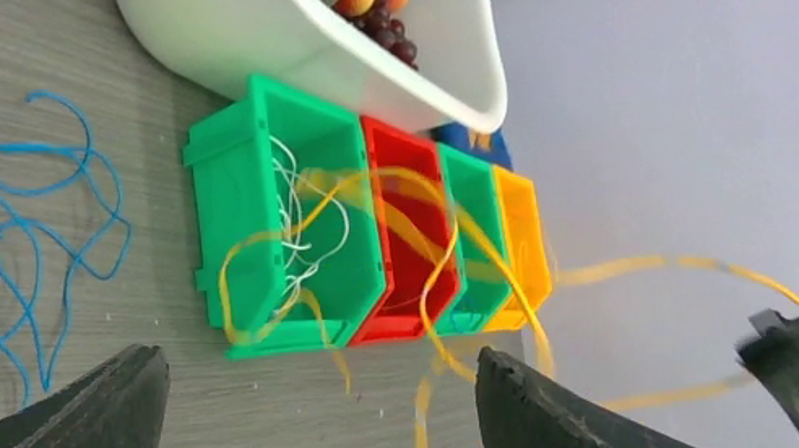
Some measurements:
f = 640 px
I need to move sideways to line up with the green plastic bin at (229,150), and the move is 0.064 m to the left.
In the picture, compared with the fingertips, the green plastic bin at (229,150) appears higher.
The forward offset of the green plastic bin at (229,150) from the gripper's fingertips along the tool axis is 0.258 m.
